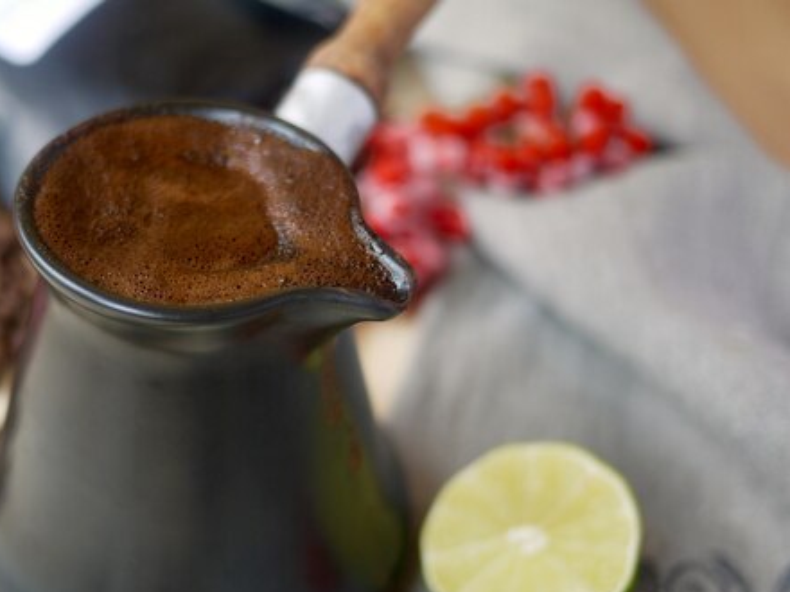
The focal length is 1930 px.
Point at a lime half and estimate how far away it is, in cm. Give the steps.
Location: (532, 544)
Edge pixels: (426, 576), (638, 512)
Size in the image = √((638 − 426)² + (576 − 512)²) = 221 px
True size ≈ 4.7 cm
Distance from the camera = focal length × true size / size in the image = 1930 × 4.7 / 221 = 41.0 cm
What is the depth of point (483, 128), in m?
0.515
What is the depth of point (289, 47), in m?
0.505
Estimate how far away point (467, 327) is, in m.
0.478
